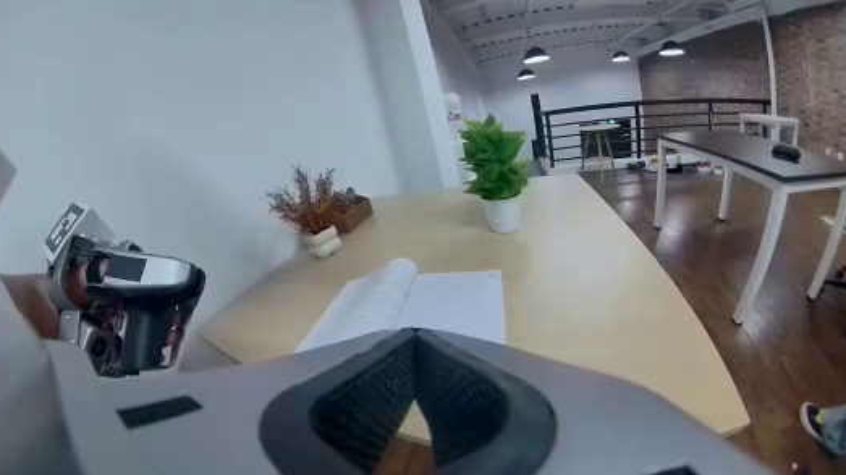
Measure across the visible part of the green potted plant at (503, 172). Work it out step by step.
Real size: about 11.8 cm
Opposite edges: (476, 174), (526, 172)
Size in the image = sqrt((526 - 476)^2 + (174 - 172)^2) = 50 px
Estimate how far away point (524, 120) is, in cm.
481.8
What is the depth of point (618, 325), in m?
0.269
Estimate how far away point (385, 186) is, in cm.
147.0
